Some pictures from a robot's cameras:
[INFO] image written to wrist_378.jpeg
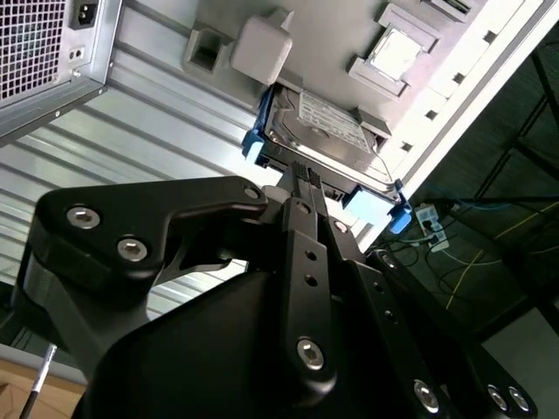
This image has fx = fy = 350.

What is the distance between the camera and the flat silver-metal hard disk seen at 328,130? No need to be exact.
256 mm

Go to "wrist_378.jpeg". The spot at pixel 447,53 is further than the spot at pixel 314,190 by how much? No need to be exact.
155 mm

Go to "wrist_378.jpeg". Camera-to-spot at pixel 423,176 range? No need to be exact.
383 mm

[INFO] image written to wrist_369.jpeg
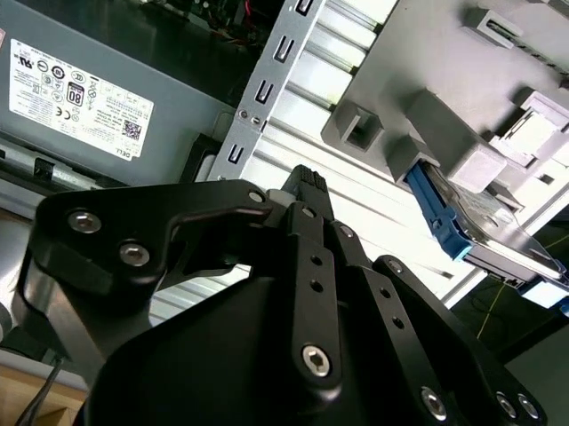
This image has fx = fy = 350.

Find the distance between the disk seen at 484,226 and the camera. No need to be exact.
258 mm

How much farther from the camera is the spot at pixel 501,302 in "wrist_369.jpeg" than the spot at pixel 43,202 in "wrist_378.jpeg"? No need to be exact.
1505 mm

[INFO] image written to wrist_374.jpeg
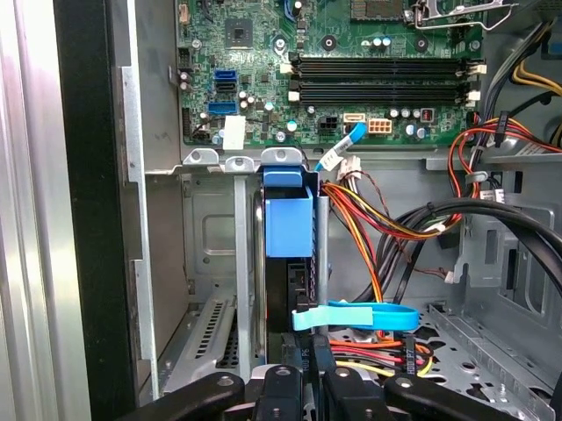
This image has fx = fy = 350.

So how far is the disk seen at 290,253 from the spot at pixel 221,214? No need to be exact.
163 mm

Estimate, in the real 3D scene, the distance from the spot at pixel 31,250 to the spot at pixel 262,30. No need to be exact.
281 mm

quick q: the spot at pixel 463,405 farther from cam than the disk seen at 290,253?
no

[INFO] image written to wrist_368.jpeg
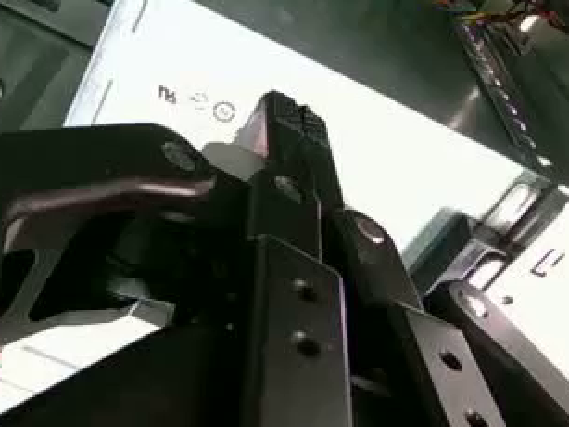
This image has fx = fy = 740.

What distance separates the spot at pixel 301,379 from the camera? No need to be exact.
77 mm

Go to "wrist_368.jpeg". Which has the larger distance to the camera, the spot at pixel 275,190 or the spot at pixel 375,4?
the spot at pixel 375,4

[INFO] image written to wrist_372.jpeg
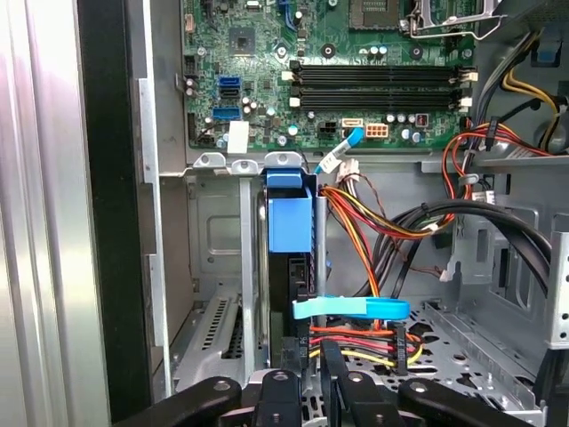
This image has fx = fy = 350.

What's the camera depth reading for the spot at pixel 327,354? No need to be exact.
132 mm

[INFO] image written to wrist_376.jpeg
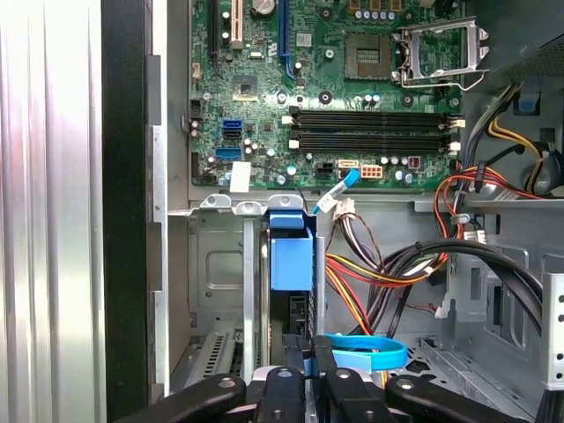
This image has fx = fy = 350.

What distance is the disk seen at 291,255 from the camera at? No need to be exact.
174 mm

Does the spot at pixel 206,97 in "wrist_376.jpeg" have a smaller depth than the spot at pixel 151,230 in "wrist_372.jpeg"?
no

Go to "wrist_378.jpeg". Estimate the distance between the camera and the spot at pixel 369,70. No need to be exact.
312 mm

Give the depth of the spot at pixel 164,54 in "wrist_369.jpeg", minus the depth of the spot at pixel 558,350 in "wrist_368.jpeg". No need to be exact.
-276 mm

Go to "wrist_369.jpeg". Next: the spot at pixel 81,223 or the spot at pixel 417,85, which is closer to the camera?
the spot at pixel 81,223

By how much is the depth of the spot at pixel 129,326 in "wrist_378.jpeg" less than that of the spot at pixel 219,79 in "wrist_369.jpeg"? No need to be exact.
152 mm

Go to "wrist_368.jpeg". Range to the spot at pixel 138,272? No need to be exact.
113 mm

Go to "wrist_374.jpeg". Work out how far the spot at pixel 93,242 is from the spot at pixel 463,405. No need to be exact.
136 mm

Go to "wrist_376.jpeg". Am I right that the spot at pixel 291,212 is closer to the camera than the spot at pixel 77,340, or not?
yes

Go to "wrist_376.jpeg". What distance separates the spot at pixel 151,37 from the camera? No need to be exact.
157 mm

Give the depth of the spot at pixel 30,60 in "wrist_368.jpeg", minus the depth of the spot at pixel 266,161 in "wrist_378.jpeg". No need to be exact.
97 mm

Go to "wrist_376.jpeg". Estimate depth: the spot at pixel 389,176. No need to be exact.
316 mm

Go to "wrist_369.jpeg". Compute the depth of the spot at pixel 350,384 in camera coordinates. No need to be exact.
71 mm

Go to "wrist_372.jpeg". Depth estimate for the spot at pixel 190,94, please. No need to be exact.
285 mm

